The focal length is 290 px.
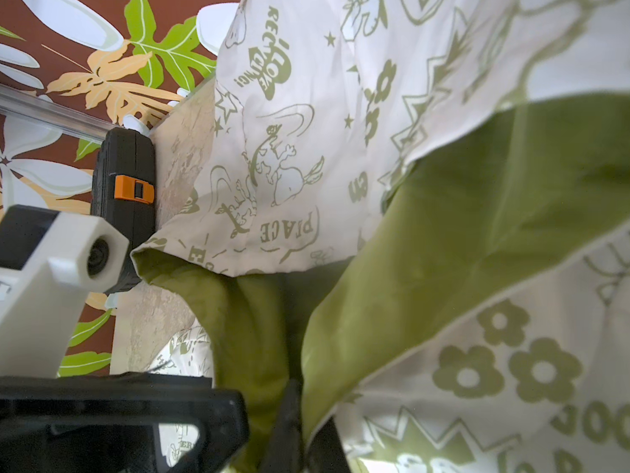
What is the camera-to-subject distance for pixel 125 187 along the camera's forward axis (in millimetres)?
422

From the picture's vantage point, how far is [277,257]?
16.0 centimetres

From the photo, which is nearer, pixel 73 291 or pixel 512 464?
pixel 512 464

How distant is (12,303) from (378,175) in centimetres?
15.6

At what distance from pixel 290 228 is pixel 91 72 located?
19.15 inches

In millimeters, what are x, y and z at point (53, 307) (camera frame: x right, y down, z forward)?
(-116, 29, 121)

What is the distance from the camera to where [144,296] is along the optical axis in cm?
44.2

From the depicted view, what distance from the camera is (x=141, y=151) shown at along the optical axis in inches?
18.36

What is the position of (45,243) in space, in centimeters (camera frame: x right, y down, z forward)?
(-11.9, 0.3, 12.0)

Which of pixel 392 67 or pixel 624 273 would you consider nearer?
pixel 624 273

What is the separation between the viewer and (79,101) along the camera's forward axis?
1.656 feet

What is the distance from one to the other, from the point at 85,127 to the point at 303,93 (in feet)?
1.980

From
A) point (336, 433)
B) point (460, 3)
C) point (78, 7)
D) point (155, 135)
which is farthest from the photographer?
point (155, 135)

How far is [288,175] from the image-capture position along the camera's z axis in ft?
0.594

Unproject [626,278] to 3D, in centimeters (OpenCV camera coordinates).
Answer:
(9.1, 1.2, 8.8)

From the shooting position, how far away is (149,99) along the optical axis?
496 mm

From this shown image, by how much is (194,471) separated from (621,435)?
0.393ft

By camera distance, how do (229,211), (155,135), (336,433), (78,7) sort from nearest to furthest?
1. (336,433)
2. (229,211)
3. (78,7)
4. (155,135)

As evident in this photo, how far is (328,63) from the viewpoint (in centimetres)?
16.4

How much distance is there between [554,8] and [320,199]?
0.114m

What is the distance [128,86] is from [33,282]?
1.559 feet

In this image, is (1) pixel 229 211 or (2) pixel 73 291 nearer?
(2) pixel 73 291

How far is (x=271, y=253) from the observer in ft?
0.541
